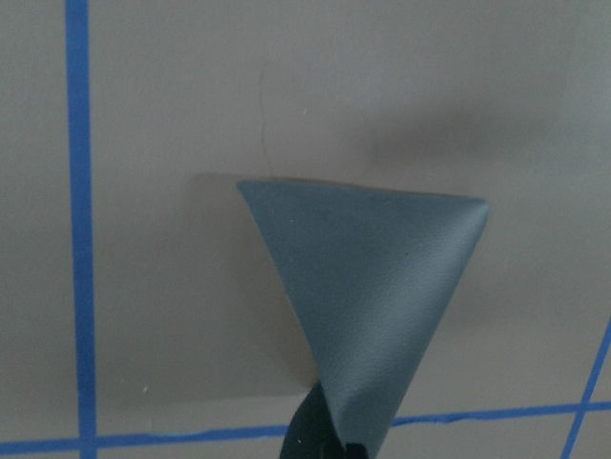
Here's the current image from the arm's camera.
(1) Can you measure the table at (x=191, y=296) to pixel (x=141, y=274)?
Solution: Estimated: 1.2 inches.
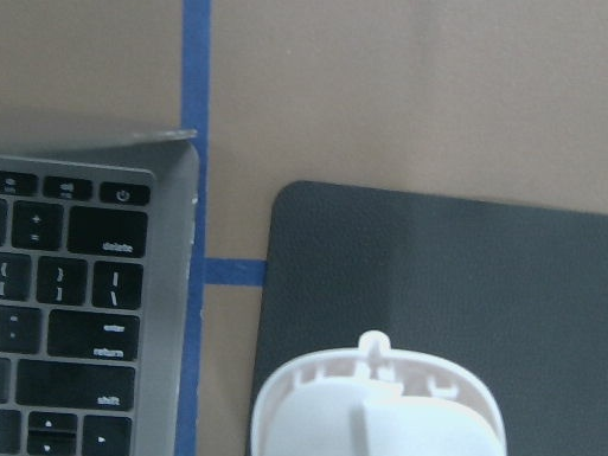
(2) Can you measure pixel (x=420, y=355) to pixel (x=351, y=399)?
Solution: Estimated: 2.9 inches.
